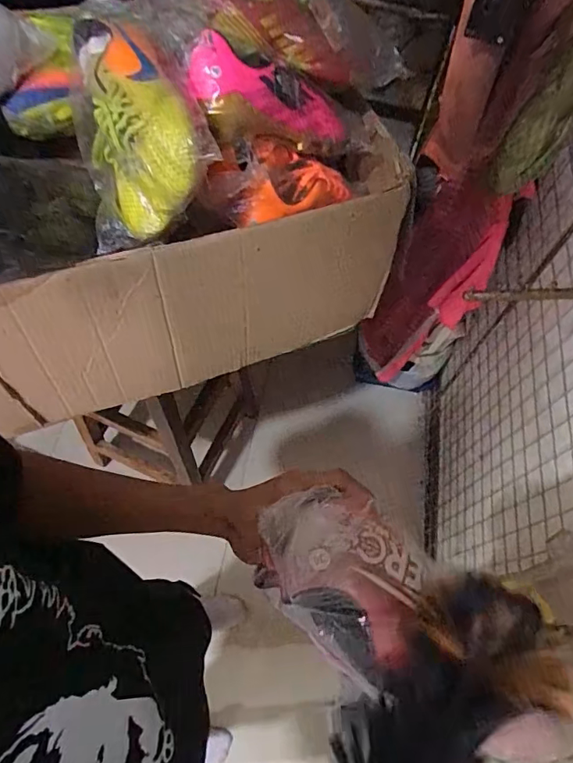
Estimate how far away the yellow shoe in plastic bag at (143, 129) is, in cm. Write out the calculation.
Endpoints: (81, 18), (154, 239)
Actual size: about 26.7 cm
Size in the image = sqrt((154 - 81)^2 + (239 - 18)^2) = 233 px
Focal length: about 500 px
Distance from the camera = focal length * actual size / size in the image = 500 * 26.7 / 233 = 57.3 cm
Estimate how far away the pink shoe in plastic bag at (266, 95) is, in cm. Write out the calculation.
Endpoints: (187, 60), (345, 140)
Actual size: about 21.8 cm
Size in the image = sqrt((345 - 187)^2 + (140 - 60)^2) = 177 px
Distance from the camera = focal length * actual size / size in the image = 500 * 21.8 / 177 = 61.6 cm
